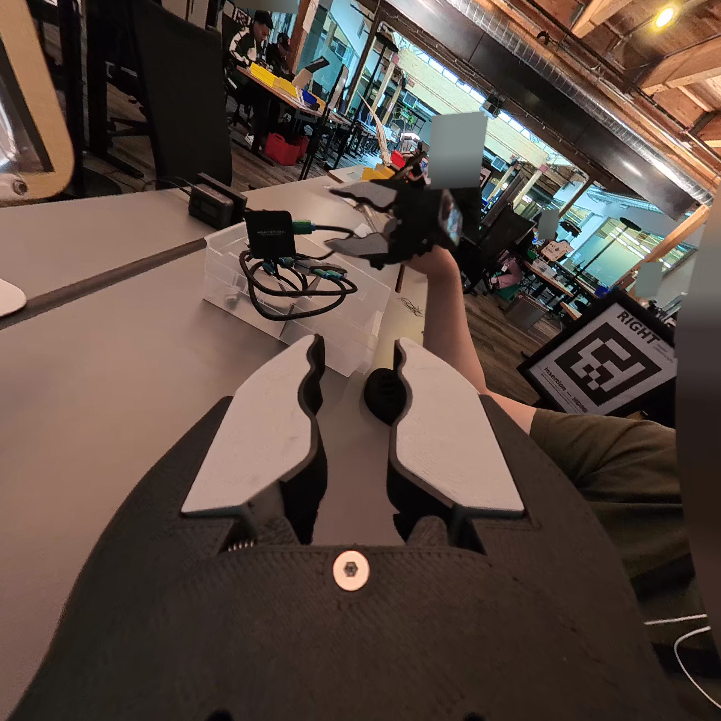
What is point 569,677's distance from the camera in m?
0.04

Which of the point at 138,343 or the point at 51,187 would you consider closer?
the point at 51,187

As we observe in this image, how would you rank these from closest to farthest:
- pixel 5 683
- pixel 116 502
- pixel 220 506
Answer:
pixel 220 506, pixel 5 683, pixel 116 502

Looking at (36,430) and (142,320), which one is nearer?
(36,430)

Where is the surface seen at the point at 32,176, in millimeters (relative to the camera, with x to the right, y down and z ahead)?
(-291, -163, 269)

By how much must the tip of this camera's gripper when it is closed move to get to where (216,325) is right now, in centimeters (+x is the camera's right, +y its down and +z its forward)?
(-21.5, -4.3, 30.8)

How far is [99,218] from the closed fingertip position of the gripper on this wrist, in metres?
0.59

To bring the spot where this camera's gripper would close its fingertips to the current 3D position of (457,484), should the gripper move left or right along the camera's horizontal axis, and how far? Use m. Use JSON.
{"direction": "right", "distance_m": 0.022}

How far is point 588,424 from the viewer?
412mm

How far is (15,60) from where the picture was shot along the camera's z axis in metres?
0.25

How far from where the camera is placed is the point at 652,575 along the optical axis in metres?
0.31

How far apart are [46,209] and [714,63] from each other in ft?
18.79

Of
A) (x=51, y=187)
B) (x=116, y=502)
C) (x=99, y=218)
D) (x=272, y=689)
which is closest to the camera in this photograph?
(x=272, y=689)

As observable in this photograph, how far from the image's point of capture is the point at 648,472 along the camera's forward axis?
35.0 centimetres

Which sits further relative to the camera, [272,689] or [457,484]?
[457,484]

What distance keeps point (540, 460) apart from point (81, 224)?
0.65m

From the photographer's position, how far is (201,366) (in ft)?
1.27

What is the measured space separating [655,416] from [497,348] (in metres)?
2.58

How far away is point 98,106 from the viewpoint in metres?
1.81

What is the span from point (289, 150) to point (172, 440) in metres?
4.82

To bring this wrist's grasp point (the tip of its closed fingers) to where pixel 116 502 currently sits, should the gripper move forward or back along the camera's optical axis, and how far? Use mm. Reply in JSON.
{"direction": "forward", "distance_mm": 107}

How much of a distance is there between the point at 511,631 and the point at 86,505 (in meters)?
0.32

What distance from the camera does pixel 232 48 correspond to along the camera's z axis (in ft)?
11.40

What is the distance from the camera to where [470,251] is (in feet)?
7.00

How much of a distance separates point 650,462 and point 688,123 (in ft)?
23.57

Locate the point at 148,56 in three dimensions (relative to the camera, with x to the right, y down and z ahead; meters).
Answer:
(-0.470, -0.672, 0.670)

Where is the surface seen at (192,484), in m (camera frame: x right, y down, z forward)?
(-0.038, 0.028, 0.068)
